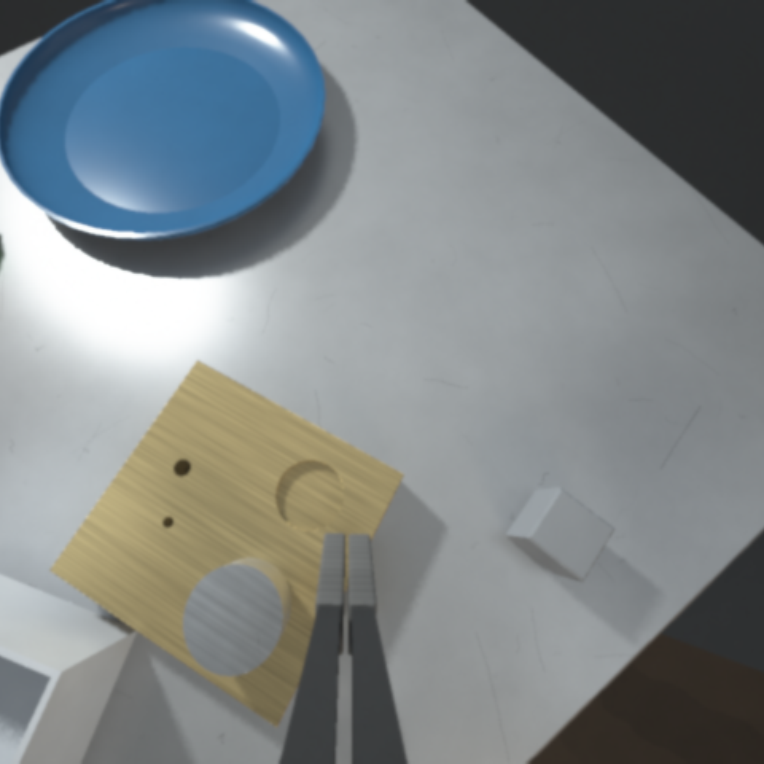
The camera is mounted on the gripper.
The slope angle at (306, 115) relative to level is 27 degrees.
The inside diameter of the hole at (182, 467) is 0.8 centimetres.
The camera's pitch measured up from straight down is 18 degrees.
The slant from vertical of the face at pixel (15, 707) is 90 degrees.
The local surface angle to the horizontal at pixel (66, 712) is 90 degrees.
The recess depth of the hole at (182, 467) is 1.7 centimetres.
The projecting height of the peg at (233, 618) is 2.6 centimetres.
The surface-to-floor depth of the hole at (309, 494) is 0.5 centimetres.
